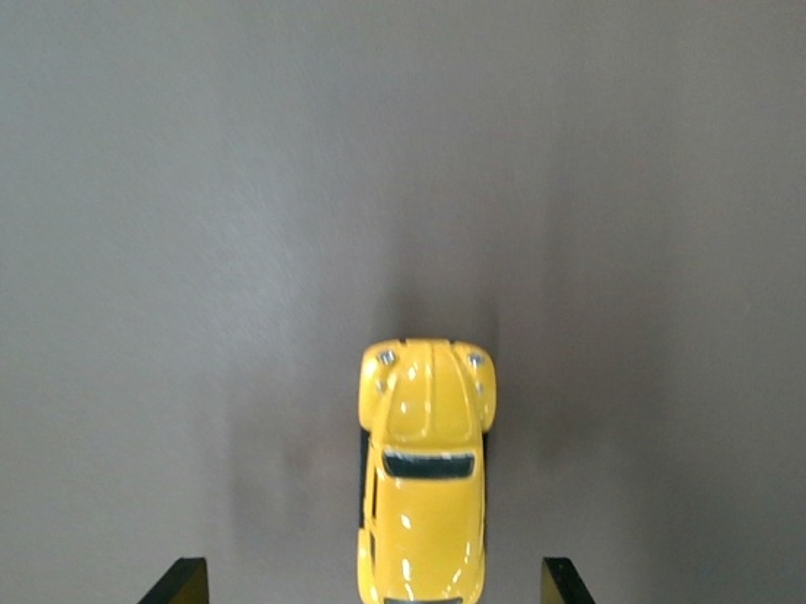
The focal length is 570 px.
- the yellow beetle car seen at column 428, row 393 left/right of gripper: right
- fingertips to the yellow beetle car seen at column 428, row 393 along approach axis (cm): 1.3
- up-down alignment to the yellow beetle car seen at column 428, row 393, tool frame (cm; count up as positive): 5.0
